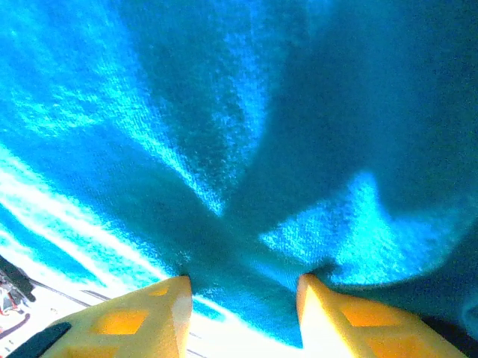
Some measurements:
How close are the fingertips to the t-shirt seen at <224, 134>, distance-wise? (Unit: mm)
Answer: Roughly 53 mm.
